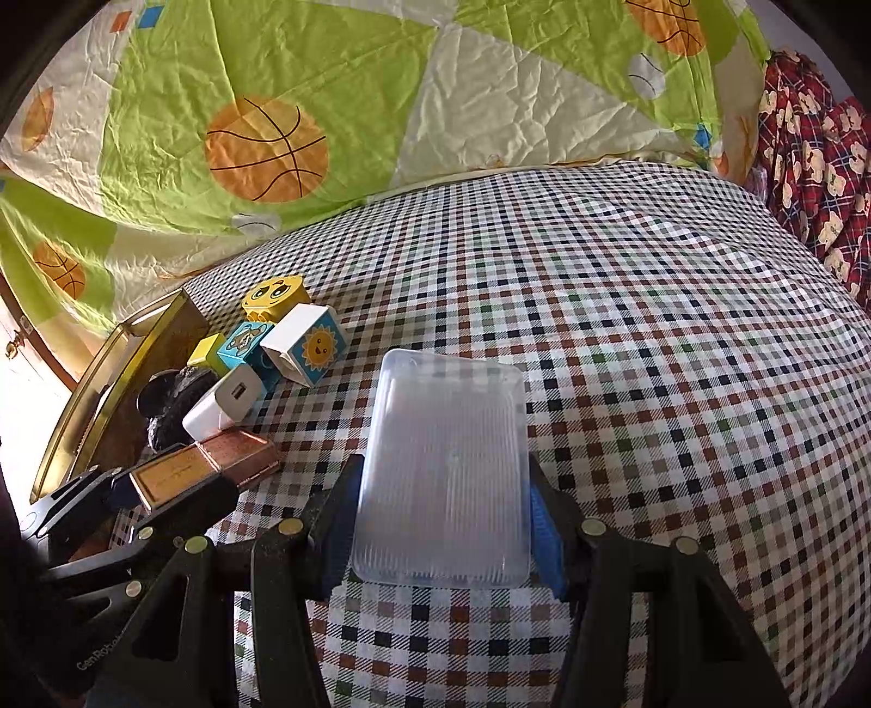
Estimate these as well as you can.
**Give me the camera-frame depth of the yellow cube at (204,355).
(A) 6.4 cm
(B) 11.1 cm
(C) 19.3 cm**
C

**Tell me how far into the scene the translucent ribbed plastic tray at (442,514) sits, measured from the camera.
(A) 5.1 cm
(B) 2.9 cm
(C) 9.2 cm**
C

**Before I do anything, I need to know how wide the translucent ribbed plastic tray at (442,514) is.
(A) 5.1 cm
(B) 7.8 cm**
A

